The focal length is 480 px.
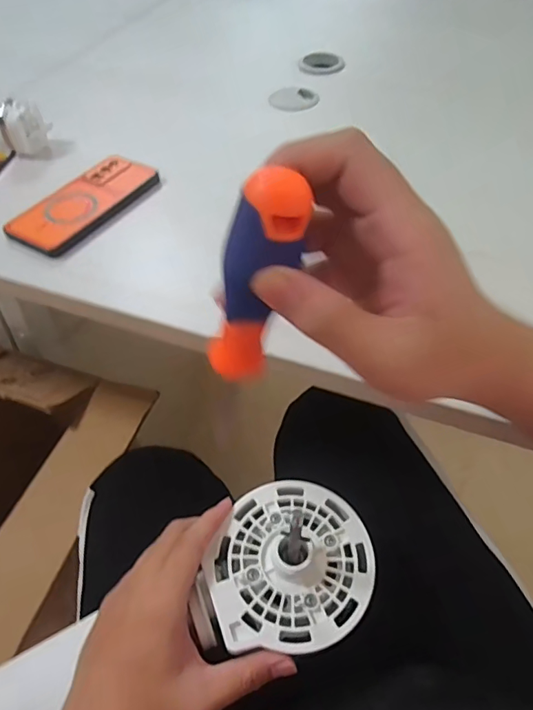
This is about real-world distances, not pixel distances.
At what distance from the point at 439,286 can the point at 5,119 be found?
0.579 m

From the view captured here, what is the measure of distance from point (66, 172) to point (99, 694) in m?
0.570

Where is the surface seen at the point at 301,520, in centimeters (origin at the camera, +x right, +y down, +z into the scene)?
(2.7, 12.7, 36.4)

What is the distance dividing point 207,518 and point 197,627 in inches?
2.82

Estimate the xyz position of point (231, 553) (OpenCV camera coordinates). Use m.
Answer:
(-0.026, 0.146, 0.350)

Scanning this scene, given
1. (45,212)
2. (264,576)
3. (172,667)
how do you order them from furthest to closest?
(45,212)
(264,576)
(172,667)

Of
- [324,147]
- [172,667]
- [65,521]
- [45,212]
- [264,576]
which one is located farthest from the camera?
[65,521]

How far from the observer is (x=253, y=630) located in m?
0.317

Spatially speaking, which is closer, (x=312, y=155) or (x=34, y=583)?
(x=312, y=155)

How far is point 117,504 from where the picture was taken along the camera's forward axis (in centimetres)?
51.7

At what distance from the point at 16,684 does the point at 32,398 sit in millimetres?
352

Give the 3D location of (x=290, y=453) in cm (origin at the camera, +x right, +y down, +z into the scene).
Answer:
(3.0, 12.3, 59.4)

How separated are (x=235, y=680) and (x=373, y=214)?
11.42 inches

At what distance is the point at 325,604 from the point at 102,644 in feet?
0.484

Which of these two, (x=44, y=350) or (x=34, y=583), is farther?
(x=44, y=350)

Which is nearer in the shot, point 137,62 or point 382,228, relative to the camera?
point 382,228

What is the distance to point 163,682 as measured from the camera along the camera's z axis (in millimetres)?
289

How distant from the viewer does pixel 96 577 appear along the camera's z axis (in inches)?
18.72

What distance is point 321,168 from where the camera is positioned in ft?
0.611

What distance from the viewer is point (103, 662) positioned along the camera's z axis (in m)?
0.294

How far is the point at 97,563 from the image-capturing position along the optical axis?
48.3 centimetres

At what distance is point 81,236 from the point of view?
1.594 feet

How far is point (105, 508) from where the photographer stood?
51.6cm
